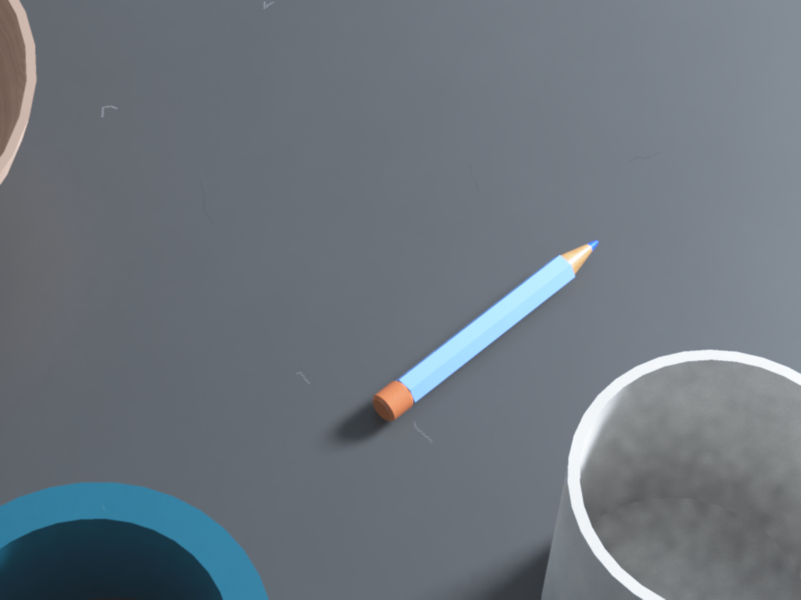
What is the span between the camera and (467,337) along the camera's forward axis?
1.934 ft

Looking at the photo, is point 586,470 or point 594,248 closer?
point 586,470

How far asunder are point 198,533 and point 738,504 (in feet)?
0.535

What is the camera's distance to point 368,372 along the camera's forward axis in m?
0.592

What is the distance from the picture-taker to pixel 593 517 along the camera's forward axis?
0.556 metres

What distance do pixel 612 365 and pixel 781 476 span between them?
80 millimetres

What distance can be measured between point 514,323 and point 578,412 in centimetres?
3.6

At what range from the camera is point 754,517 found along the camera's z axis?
1.831 ft

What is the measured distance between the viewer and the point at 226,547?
503 mm

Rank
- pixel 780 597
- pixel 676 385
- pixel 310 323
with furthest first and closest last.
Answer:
pixel 310 323, pixel 780 597, pixel 676 385

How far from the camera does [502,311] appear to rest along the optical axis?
0.595 meters

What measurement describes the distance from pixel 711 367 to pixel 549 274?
108 mm

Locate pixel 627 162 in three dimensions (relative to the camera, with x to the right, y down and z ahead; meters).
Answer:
(0.077, -0.047, 0.643)

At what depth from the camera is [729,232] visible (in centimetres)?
62.7

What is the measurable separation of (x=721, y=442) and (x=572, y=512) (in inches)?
3.05

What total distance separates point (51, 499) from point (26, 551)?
16 mm

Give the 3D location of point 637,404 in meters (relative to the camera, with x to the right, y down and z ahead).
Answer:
(0.064, 0.028, 0.512)

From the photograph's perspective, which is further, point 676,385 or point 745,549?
point 745,549

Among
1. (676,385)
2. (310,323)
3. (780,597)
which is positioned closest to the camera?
(676,385)

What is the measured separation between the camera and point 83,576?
0.534 m

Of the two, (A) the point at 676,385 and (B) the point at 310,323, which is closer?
(A) the point at 676,385

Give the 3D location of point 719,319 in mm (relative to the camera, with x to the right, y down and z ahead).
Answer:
(103, 6, 607)

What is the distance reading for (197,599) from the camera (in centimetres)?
52.5
